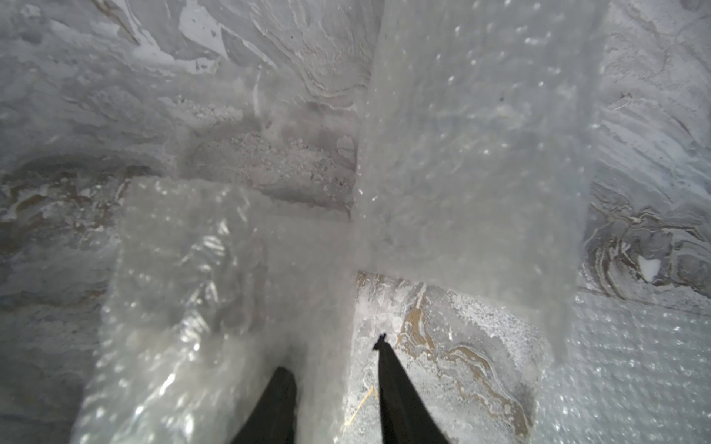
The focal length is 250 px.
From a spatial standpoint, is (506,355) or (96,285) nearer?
(96,285)

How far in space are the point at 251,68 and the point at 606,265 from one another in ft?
0.955

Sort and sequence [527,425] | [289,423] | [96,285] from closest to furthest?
[289,423]
[96,285]
[527,425]

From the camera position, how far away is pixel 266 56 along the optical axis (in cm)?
15.6

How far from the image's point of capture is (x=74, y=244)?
5.30 inches

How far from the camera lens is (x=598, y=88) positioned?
199 millimetres

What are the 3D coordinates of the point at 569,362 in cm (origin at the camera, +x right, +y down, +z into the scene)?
(16.5, 9.9, 18.3)

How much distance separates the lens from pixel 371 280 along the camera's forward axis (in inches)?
6.37

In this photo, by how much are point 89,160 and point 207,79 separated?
0.077m

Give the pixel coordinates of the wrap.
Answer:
(323, 308)

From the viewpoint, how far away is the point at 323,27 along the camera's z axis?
0.163m

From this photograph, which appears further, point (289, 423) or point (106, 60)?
point (106, 60)

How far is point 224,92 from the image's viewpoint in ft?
0.496

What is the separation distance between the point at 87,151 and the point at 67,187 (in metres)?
0.021

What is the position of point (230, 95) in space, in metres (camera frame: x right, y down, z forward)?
(-0.070, -0.070, 0.152)

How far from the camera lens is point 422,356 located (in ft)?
0.542

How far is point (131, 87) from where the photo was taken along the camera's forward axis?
0.143 metres

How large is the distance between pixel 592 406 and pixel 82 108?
38.2 cm
